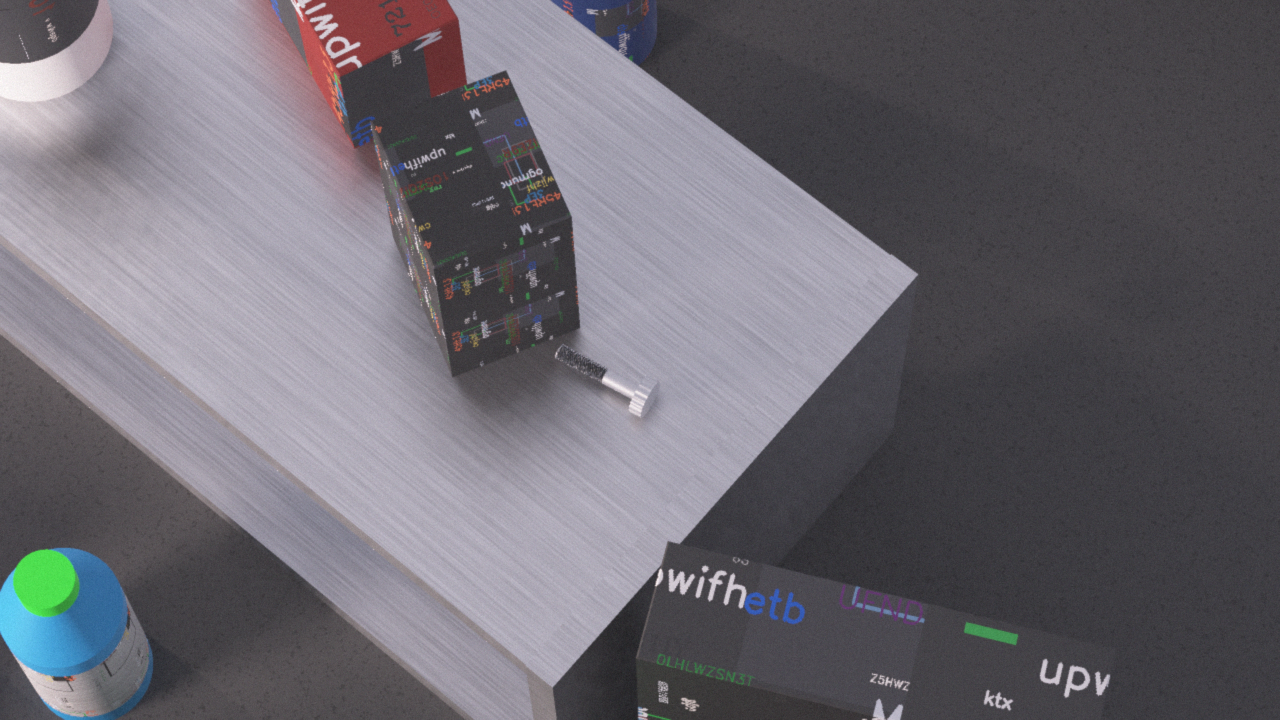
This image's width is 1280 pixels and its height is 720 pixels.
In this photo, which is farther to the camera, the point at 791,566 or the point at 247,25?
the point at 791,566

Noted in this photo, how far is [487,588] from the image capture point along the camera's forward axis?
5.000 feet

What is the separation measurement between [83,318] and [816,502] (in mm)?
408

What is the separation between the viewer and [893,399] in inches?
67.76

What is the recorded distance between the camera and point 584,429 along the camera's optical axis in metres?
1.55

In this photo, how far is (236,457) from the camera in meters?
1.76

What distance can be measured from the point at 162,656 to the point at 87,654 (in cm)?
11.0

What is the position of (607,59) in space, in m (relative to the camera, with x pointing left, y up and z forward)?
(0.016, 0.147, 1.626)

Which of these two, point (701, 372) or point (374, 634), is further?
point (374, 634)

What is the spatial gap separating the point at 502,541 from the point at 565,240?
5.98 inches

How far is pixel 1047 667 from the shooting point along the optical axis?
1432 millimetres

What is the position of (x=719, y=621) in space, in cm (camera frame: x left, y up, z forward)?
(-3.5, -11.4, 144.1)

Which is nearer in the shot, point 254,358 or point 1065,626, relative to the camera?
point 254,358

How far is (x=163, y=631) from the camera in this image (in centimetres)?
173.8

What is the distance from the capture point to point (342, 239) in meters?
1.59

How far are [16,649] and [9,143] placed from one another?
0.25m

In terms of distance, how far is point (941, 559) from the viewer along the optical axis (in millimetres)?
1748
